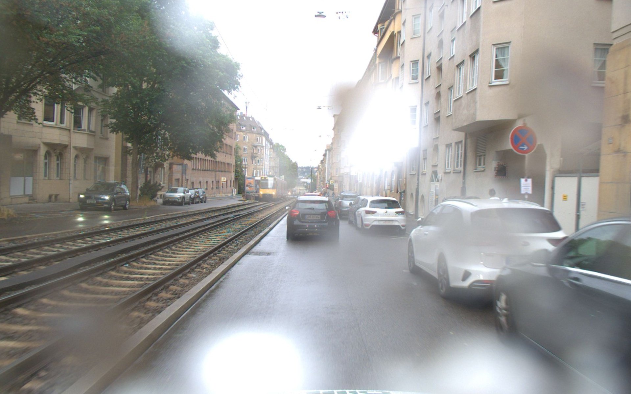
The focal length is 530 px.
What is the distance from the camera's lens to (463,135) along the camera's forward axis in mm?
23812

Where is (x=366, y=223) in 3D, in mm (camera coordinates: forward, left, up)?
(20651, -1800, -1107)

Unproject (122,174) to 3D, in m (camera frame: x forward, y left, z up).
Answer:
(47.15, 17.57, 1.64)

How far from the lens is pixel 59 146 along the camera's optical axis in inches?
1325

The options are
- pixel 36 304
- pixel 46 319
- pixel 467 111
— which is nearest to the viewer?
pixel 46 319

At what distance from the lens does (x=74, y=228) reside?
19187mm

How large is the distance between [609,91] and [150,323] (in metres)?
10.9

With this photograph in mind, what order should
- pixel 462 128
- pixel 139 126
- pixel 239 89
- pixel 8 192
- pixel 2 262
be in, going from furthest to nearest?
1. pixel 239 89
2. pixel 139 126
3. pixel 8 192
4. pixel 462 128
5. pixel 2 262

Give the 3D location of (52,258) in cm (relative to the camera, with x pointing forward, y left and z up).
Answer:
(1108, 559, -129)

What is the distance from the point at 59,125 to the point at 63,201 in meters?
5.01

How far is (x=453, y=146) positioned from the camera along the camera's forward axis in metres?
25.5

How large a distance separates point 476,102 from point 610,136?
7182 millimetres

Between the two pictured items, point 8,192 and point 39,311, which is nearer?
point 39,311

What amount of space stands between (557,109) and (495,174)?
427 centimetres

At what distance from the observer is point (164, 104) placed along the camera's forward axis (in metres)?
37.4

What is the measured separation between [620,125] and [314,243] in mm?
8902

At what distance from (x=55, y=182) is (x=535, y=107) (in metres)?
29.0

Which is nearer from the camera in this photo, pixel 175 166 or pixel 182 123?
pixel 182 123

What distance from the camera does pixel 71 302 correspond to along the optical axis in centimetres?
789

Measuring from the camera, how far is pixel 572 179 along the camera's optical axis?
14.1 metres

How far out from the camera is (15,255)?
12.1 metres

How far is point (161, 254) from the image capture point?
523 inches
